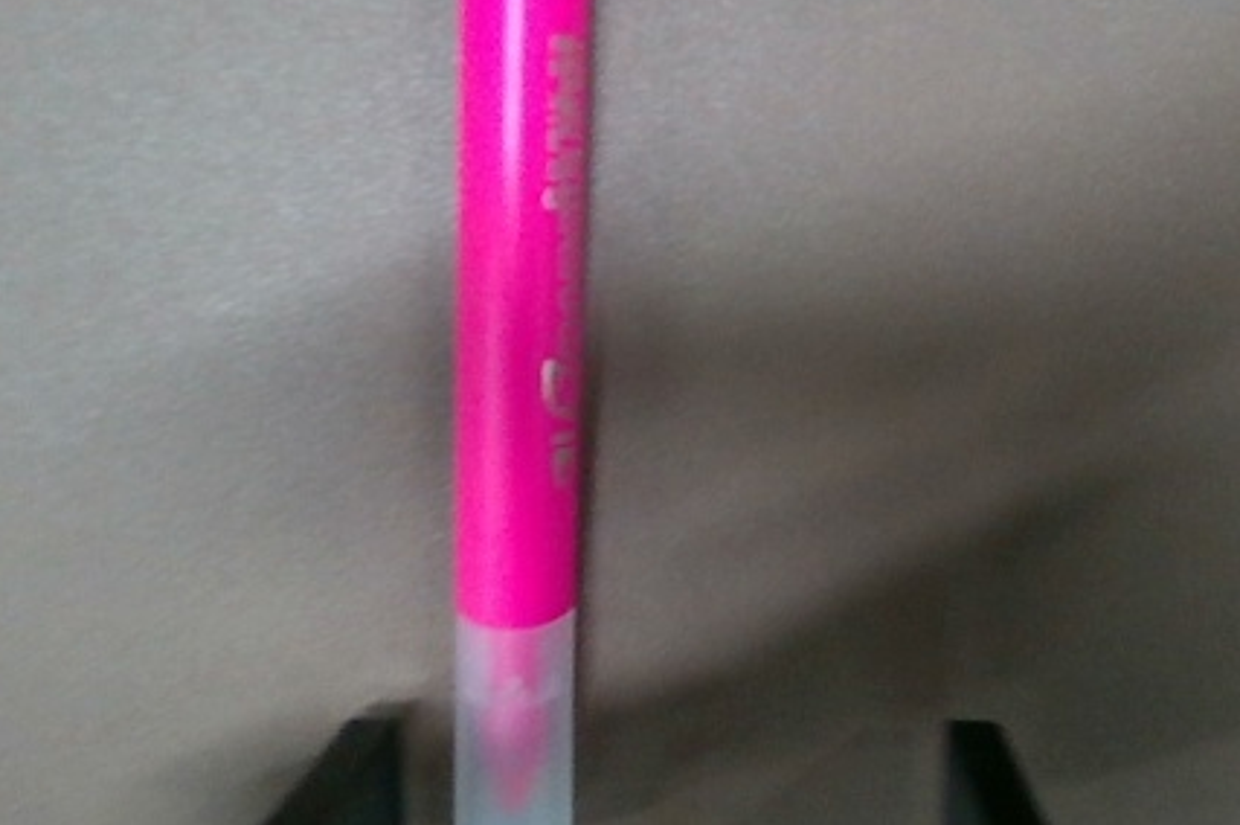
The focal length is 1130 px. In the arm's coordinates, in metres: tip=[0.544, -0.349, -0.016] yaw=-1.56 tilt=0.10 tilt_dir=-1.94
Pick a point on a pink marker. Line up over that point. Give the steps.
Pink marker: pixel (518, 355)
Going straight down, the gripper lands at: (673, 763)
Offset right in the picture ≈ -0.016 m
Offset up in the picture ≈ 0.063 m
Picture right, in the arm's axes = (cos(yaw), sin(yaw)) = (cos(-1.56), sin(-1.56)) = (0.011, -1.000)
Picture up, in the arm's axes = (-sin(yaw), cos(yaw)) = (1.000, 0.011)
Move = offset right * picture right + offset up * picture up = -0.016 * (0.011, -1.000) + 0.063 * (1.000, 0.011) = (0.063, 0.017) m
New position = tip + move = (0.544, -0.349) + (0.063, 0.017) = (0.607, -0.332) m
Length of the move = sqrt(0.063^2 + 0.017^2) = 0.065 m
Lined up before the move (within 0.02 m)? 0.065 >= 0.02, so no
